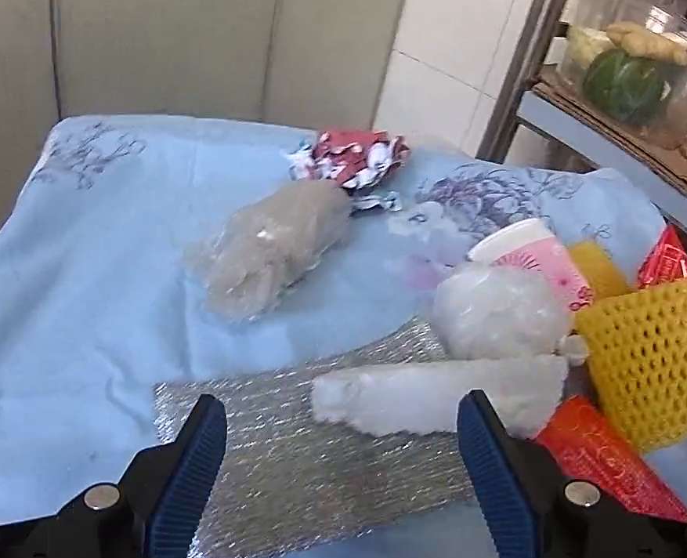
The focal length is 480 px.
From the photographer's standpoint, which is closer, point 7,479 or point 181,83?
point 7,479

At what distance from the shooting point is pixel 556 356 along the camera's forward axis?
7.28 inches

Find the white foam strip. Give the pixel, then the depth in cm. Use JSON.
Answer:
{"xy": [436, 396], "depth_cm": 17.7}

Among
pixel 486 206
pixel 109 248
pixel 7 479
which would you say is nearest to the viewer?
pixel 7 479

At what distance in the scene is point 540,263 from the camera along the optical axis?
257mm

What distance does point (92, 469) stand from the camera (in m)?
0.160

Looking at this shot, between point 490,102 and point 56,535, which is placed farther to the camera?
point 490,102

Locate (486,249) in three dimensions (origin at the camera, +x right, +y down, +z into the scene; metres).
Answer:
(0.087, -0.018, 0.283)

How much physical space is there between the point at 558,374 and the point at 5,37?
0.669 meters

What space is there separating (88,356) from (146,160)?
0.148 meters

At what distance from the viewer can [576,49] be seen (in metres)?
0.486

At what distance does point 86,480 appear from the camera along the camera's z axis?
0.512 feet

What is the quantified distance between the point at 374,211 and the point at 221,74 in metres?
0.591

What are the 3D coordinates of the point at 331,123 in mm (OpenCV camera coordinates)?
(-28, -362, 1085)

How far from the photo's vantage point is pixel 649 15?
15.53 inches

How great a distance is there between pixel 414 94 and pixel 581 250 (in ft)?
2.985

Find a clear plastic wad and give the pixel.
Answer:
[272,251]

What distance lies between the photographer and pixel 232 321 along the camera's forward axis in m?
0.228

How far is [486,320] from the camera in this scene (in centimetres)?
20.5
